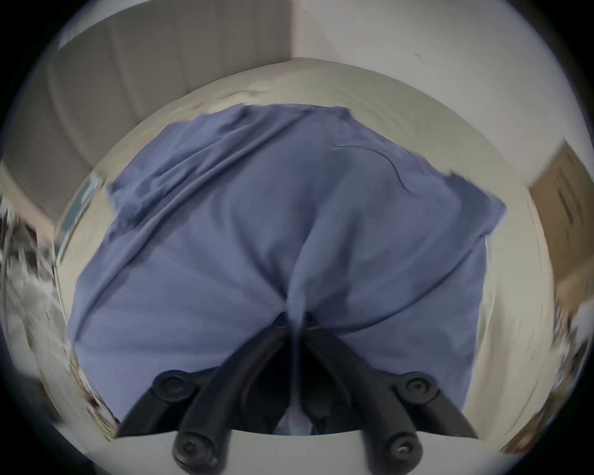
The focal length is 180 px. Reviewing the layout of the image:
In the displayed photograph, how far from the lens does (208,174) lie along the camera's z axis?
171 mm

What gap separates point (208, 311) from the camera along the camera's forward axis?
0.093 meters

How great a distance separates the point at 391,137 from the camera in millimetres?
197

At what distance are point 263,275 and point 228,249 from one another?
37 mm

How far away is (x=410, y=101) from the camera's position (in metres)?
0.321

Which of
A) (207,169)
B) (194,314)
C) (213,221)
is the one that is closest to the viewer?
(194,314)

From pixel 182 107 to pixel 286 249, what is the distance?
37.2cm

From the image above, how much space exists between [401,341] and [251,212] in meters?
0.176

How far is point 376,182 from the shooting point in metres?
0.175

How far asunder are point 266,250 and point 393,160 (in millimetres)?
197

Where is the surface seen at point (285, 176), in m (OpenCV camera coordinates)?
(-0.013, -0.063, 0.172)

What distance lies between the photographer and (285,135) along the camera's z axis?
0.210 meters

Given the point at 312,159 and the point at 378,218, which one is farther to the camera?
the point at 312,159

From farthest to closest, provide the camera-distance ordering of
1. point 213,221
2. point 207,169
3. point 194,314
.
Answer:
point 207,169 > point 213,221 > point 194,314

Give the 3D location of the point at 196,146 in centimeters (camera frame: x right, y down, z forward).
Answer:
(-11.6, -10.5, 16.3)

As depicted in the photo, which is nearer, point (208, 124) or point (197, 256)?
point (197, 256)

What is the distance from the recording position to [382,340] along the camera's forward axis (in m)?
0.120

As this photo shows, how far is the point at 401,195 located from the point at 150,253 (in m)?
0.252

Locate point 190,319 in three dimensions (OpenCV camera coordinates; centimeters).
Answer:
(-6.8, 5.2, 9.1)

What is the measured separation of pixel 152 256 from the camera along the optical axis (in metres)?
0.107

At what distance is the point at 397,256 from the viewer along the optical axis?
0.144m

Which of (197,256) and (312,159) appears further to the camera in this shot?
(312,159)
